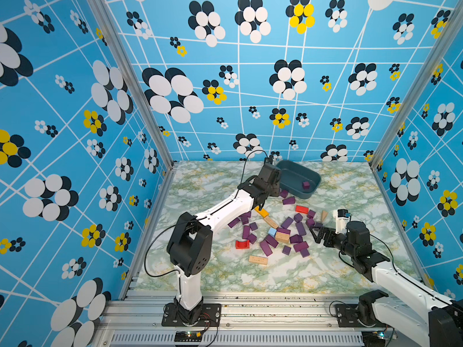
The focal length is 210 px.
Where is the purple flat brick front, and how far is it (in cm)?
(297, 247), 91.7 cm
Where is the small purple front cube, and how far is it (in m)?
(286, 250), 0.899 m
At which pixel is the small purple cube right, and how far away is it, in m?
(304, 252), 0.894 m
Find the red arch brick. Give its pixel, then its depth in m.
(239, 245), 0.898 m
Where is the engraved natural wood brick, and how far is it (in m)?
(269, 221), 0.980 m
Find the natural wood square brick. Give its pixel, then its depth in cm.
(280, 237), 91.8 cm
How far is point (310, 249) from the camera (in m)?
0.910
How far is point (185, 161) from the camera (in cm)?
124.4
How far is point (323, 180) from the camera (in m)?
1.156
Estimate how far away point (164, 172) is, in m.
1.240
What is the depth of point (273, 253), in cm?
90.0
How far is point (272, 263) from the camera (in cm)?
87.5
